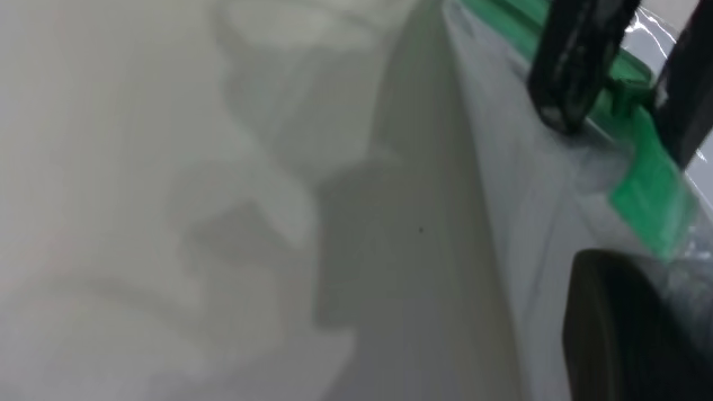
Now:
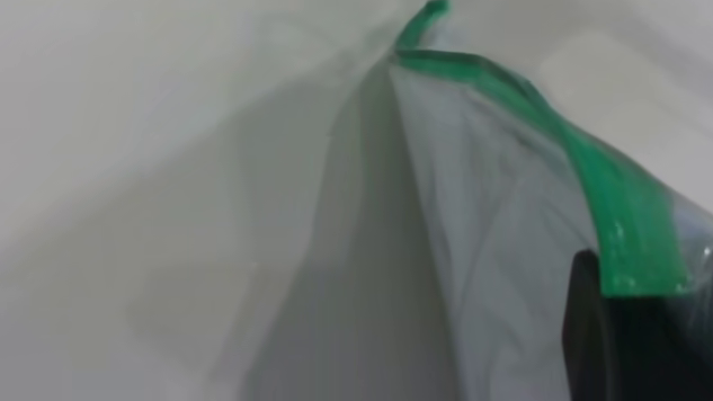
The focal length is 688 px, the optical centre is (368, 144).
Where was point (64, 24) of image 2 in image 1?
out of view
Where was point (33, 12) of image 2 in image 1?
out of view
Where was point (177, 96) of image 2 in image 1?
[6, 84]
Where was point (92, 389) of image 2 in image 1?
out of view
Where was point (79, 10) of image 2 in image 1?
out of view
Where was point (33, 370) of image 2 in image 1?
out of view
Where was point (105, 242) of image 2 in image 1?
out of view
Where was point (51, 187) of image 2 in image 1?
out of view
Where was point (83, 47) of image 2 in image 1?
out of view
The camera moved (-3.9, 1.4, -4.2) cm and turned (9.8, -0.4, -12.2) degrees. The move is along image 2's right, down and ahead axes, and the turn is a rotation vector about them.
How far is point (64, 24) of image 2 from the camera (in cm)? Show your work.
Same point in image 1: out of view, so can't triangulate
Depth by eye ≈ 27.2 cm
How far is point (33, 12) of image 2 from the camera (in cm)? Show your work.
Same point in image 1: out of view, so can't triangulate
Depth by eye ≈ 26.9 cm
